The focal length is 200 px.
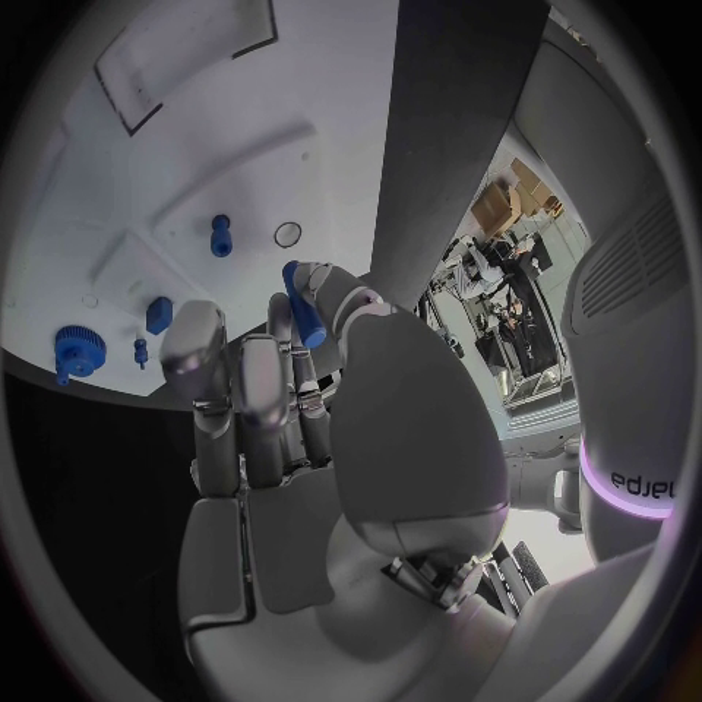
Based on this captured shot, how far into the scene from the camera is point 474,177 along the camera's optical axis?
0.530 ft

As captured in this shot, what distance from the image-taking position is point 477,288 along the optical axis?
205.4 centimetres

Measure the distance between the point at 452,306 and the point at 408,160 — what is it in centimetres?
331.7

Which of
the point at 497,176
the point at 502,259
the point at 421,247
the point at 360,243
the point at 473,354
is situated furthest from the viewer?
the point at 473,354

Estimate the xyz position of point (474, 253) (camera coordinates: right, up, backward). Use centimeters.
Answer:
(148.4, 90.0, -189.4)

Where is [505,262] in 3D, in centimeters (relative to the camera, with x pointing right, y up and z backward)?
(179.4, 79.8, -171.1)

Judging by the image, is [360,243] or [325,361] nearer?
[360,243]

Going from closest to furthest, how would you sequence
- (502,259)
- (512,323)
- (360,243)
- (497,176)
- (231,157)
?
(231,157) → (360,243) → (497,176) → (502,259) → (512,323)

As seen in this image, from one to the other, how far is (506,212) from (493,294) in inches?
46.74

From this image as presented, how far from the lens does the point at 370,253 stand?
21.3cm

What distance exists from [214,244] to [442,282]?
318.9cm

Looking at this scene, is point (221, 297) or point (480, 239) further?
point (480, 239)

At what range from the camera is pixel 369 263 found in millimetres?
229

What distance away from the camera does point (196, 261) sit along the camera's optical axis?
0.369ft

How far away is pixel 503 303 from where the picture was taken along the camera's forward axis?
2149 mm

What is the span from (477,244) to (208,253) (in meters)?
2.70

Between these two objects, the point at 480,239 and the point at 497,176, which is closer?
the point at 497,176

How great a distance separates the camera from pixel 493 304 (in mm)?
2272

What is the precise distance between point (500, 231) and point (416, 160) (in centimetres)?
197.1

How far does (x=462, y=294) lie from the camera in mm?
2167

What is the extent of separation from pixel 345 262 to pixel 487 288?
253.1cm

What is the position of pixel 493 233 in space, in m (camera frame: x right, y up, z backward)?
(1.341, 0.858, -1.377)

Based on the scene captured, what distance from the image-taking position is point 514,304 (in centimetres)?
197.2
